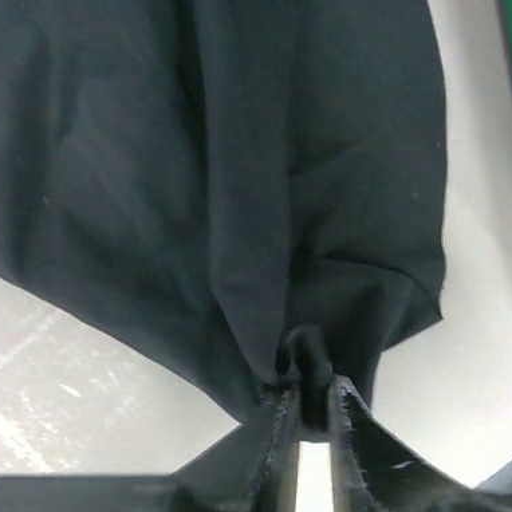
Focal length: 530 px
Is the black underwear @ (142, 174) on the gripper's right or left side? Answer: Left.
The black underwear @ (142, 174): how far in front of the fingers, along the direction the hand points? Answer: 5.4cm.
